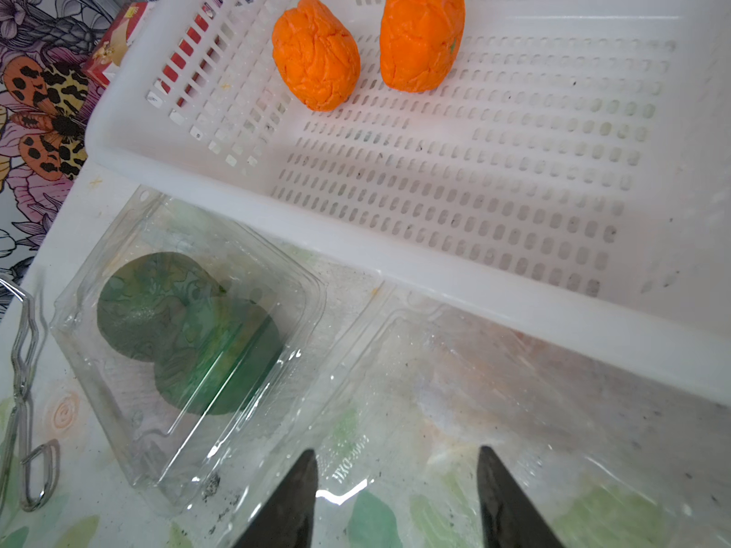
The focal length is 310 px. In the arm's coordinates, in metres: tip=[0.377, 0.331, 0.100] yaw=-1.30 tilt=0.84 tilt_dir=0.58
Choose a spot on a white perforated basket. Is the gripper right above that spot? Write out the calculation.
White perforated basket: at (601, 192)
Where the gripper would land: (446, 431)
Gap right in the picture ≈ 0.099 m
Gap up in the picture ≈ 0.127 m
Picture right, in the arm's axes = (cos(yaw), sin(yaw)) = (cos(-1.30), sin(-1.30)) = (0.267, -0.964)
Picture up, in the arm's axes = (-sin(yaw), cos(yaw)) = (0.964, 0.267)
Move = gap right × picture right + gap up × picture up = 0.099 × (0.267, -0.964) + 0.127 × (0.964, 0.267) = (0.149, -0.062) m
Goal = tip + move = (0.377, 0.331) + (0.149, -0.062) = (0.526, 0.269) m
Distance to move = √(0.149² + (-0.062)²) = 0.161 m
Lined up (within 0.02 m)? 0.161 ≥ 0.02, so no
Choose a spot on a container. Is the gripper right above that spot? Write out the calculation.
Container: at (187, 309)
Where the gripper would land: (446, 431)
Gap right in the picture ≈ -0.143 m
Gap up in the picture ≈ 0.062 m
Picture right, in the arm's axes = (cos(yaw), sin(yaw)) = (cos(-1.30), sin(-1.30)) = (0.267, -0.964)
Picture up, in the arm's axes = (-sin(yaw), cos(yaw)) = (0.964, 0.267)
Move = gap right × picture right + gap up × picture up = -0.143 × (0.267, -0.964) + 0.062 × (0.964, 0.267) = (0.022, 0.154) m
Goal = tip + move = (0.377, 0.331) + (0.022, 0.154) = (0.399, 0.485) m
Distance to move = √(0.022² + 0.154²) = 0.156 m
Lined up (within 0.02 m)? 0.156 ≥ 0.02, so no
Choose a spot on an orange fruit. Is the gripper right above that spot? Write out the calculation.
Orange fruit: at (315, 54)
Where the gripper would land: (446, 431)
Gap right in the picture ≈ -0.078 m
Gap up in the picture ≈ 0.243 m
Picture right, in the arm's axes = (cos(yaw), sin(yaw)) = (cos(-1.30), sin(-1.30)) = (0.267, -0.964)
Picture up, in the arm's axes = (-sin(yaw), cos(yaw)) = (0.964, 0.267)
Move = gap right × picture right + gap up × picture up = -0.078 × (0.267, -0.964) + 0.243 × (0.964, 0.267) = (0.213, 0.140) m
Goal = tip + move = (0.377, 0.331) + (0.213, 0.140) = (0.590, 0.471) m
Distance to move = √(0.213² + 0.140²) = 0.255 m
Lined up (within 0.02 m)? 0.255 ≥ 0.02, so no
